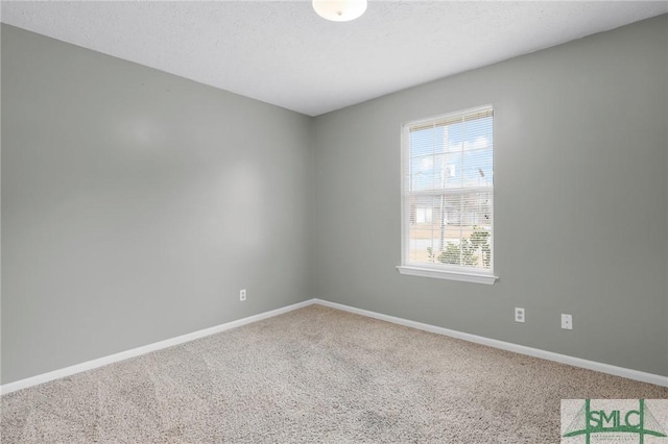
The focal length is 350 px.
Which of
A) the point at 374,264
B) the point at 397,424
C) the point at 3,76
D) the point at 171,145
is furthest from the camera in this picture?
the point at 374,264

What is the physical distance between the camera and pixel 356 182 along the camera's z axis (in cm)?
410

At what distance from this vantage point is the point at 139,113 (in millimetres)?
3000

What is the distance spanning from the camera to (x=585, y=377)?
8.12 feet

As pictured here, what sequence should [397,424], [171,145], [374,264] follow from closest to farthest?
1. [397,424]
2. [171,145]
3. [374,264]

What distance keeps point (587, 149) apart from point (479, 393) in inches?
75.3

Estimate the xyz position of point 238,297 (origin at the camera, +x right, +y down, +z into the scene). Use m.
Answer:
(-1.01, 0.80, 3.76)

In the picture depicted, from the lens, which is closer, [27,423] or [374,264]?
[27,423]

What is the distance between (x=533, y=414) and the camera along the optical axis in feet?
6.68

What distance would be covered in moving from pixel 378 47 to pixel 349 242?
2179 millimetres

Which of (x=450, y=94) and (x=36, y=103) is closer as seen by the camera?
(x=36, y=103)

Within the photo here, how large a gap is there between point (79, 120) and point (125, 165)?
0.44 m

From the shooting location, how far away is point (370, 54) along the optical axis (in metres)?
2.85

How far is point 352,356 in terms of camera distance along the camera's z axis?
2908 millimetres

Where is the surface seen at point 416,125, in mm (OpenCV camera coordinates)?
(852, -992, 3639)

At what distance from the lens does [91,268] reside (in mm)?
2740

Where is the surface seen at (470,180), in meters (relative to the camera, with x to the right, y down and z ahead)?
(1.25, -0.38, 3.26)

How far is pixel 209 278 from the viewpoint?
3.51 metres

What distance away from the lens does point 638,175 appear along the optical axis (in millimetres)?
2416

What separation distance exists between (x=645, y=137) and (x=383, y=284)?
98.5 inches

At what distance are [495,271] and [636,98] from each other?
159 cm

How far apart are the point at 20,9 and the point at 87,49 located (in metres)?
0.49

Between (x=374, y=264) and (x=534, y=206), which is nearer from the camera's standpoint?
(x=534, y=206)
